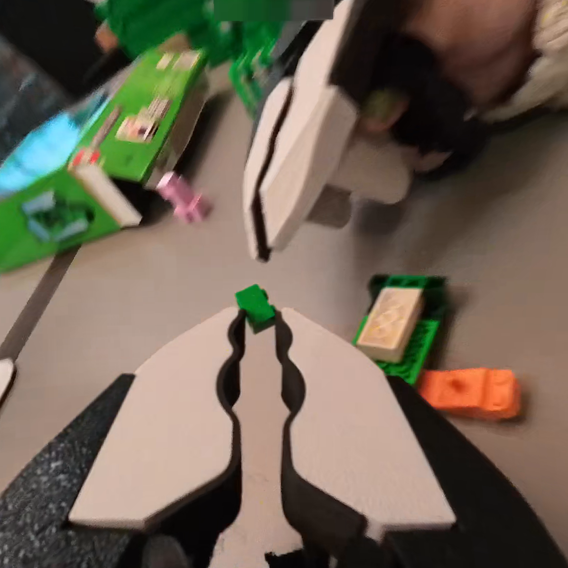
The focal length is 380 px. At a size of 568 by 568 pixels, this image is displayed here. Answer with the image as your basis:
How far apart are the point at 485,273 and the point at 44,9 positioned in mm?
1541

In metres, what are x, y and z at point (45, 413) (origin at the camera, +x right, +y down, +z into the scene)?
(-0.177, 0.096, 0.259)

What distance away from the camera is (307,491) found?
64mm

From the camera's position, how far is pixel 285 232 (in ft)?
0.489

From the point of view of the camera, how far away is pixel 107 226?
0.396m

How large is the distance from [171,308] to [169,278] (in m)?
0.035

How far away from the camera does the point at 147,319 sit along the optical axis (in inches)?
10.93

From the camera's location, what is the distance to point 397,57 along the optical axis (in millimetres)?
156

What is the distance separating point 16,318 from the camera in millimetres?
391

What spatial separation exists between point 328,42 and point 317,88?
0.074 ft

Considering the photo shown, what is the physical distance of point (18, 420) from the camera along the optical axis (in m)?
0.269

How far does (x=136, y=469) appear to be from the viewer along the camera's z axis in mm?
65

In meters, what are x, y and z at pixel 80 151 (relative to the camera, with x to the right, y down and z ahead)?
(-0.189, -0.117, 0.362)

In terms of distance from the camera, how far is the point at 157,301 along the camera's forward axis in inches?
11.29

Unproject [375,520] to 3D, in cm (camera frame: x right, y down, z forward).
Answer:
(1.5, 4.0, 5.9)
